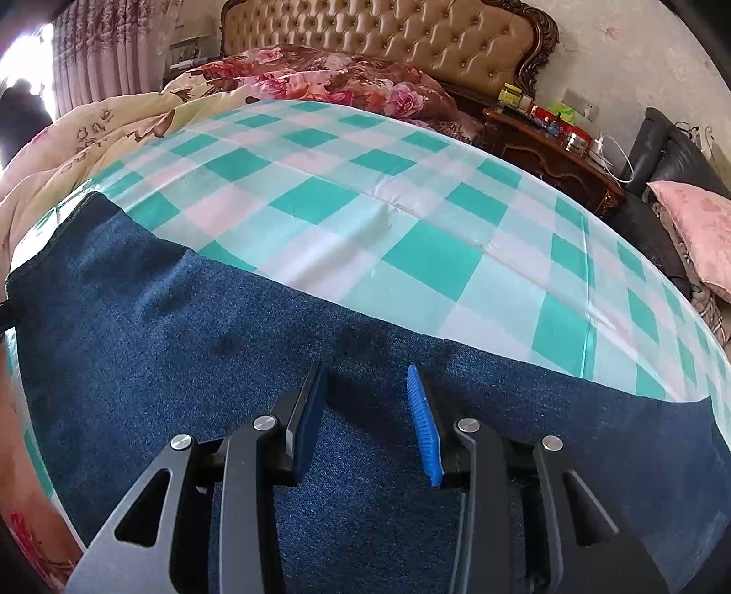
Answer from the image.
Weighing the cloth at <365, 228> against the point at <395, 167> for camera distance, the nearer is the cloth at <365, 228>.
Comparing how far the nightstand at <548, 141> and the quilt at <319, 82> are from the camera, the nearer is the quilt.
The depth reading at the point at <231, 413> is 11.0 cm.
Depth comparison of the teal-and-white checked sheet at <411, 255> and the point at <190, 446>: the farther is the teal-and-white checked sheet at <411, 255>.
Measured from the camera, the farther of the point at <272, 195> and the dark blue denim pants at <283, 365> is the point at <272, 195>.
